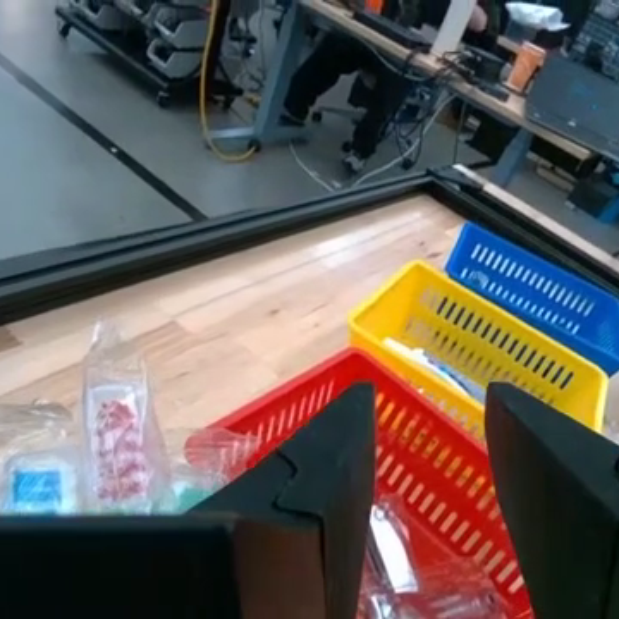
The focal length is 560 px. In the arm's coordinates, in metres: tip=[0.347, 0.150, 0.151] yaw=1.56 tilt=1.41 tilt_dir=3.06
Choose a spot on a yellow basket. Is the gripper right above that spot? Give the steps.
Yellow basket: at (422, 312)
Where the gripper would land: below the picture
Offset right in the picture ≈ 0.065 m
Offset up in the picture ≈ 0.261 m
Picture right, in the arm's axes = (cos(yaw), sin(yaw)) = (cos(1.56), sin(1.56)) = (0.011, 1.000)
Picture up, in the arm's axes = (-sin(yaw), cos(yaw)) = (-1.000, 0.011)
Move = offset right * picture right + offset up * picture up = 0.065 * (0.011, 1.000) + 0.261 * (-1.000, 0.011) = (-0.260, 0.068) m
Goal = tip + move = (0.347, 0.150) + (-0.260, 0.068) = (0.087, 0.218) m
Distance to move = sqrt((-0.260)^2 + 0.068^2) = 0.269 m
Lined up (within 0.02 m)? 0.269 >= 0.02, so no
